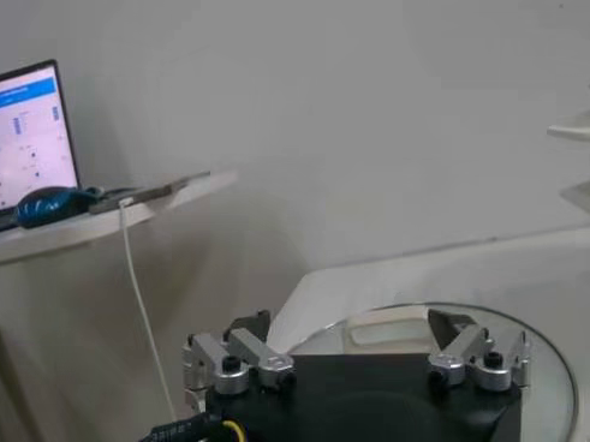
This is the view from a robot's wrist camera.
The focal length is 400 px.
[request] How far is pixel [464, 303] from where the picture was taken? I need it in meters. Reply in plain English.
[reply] The range from the camera to pixel [464, 303] is 0.458 meters.
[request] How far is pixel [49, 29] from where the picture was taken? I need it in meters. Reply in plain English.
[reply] The range from the camera to pixel [49, 29] is 0.765 meters.
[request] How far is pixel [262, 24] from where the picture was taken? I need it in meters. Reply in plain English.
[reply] The range from the camera to pixel [262, 24] is 0.648 meters.
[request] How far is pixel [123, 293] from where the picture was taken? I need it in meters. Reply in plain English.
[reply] The range from the camera to pixel [123, 293] is 0.895 meters.
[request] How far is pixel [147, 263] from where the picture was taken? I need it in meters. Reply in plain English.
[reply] The range from the camera to pixel [147, 263] is 0.840 meters.
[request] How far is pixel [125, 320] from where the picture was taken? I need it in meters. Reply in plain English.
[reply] The range from the camera to pixel [125, 320] is 0.913 meters.
